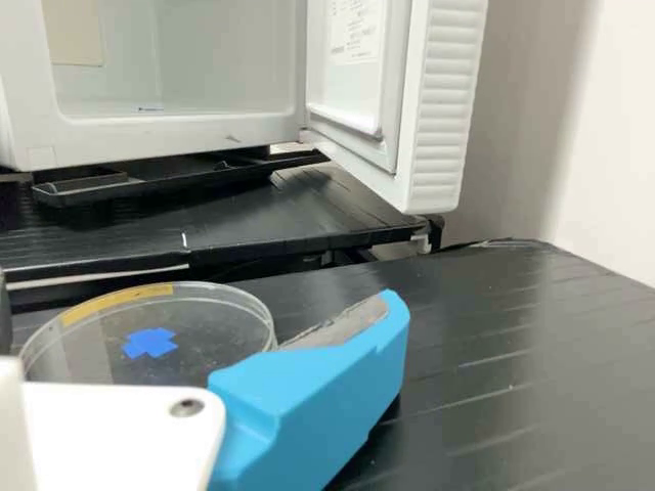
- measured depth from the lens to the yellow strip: 0.206 m.
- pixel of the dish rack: Dish rack not visible.
